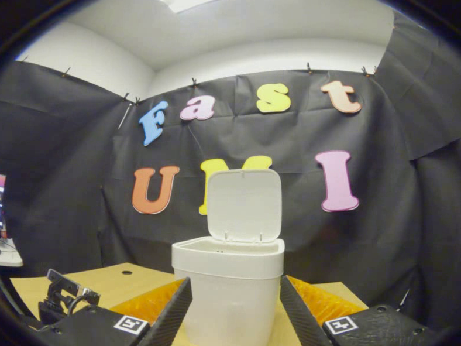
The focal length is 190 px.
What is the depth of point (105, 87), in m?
1.08
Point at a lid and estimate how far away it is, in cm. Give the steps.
Location: (245, 194)
Endpoints: (207, 205), (281, 205)
Size in the image = 281 - 207 = 74 px
True size ≈ 19.4 cm
Distance = focal length · true size / size in the image = 190 · 19.4 / 74 = 49.8 cm
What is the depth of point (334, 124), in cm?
76.2
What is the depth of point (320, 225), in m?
0.71
